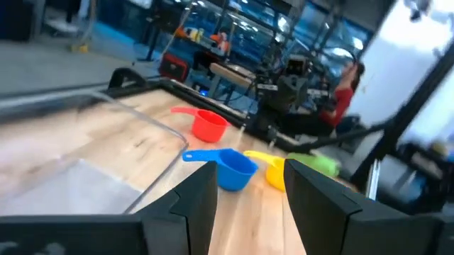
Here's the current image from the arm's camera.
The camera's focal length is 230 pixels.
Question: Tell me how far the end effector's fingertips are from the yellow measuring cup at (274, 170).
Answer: I estimate 16.2 inches.

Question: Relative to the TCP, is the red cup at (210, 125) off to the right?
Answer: nope

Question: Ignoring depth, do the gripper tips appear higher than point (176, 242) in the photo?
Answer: Yep.

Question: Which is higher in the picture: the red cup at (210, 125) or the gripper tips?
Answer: The red cup at (210, 125) is higher in the picture.

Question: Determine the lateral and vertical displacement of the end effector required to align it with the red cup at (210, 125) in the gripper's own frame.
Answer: Move the gripper 2.2 inches left and 4.7 inches down.

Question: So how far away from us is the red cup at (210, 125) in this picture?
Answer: 21.5 inches.

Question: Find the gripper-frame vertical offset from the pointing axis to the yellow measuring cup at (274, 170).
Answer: Shift 7.9 inches down.

